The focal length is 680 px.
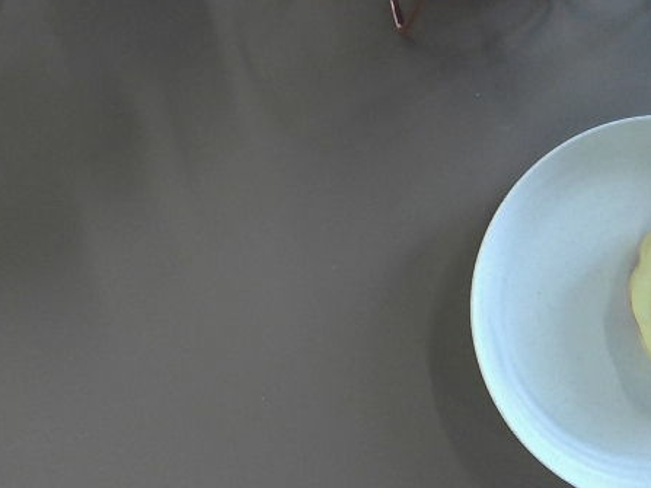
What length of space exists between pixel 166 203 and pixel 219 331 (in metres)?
0.080

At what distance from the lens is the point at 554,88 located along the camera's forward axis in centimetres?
43.0

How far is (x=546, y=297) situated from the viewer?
39.1cm

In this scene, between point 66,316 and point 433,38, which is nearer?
point 66,316

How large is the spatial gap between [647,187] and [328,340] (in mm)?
200

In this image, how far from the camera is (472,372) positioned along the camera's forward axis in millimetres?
393

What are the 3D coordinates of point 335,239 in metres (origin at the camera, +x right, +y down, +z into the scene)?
(0.006, -0.002, 0.398)

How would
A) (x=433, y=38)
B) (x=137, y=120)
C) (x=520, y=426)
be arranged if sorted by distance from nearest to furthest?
1. (x=520, y=426)
2. (x=137, y=120)
3. (x=433, y=38)

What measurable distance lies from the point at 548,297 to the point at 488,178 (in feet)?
0.260

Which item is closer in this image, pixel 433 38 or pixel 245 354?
pixel 245 354

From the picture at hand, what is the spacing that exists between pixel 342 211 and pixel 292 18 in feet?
0.404

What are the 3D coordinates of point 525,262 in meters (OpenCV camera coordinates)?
(0.113, 0.011, 0.391)

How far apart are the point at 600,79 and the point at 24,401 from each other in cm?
39.2

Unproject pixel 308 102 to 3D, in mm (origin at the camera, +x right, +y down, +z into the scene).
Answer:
(-11, -85, 410)

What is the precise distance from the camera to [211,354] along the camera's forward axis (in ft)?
1.239

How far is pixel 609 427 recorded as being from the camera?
37.9 cm

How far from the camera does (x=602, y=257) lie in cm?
39.6

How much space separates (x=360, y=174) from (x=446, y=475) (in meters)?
0.180

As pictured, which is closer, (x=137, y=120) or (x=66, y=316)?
(x=66, y=316)

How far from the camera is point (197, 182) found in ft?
1.293

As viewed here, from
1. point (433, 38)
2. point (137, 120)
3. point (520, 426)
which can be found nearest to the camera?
point (520, 426)

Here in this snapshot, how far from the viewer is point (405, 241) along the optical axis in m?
0.403

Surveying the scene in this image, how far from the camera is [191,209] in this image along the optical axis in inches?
15.40
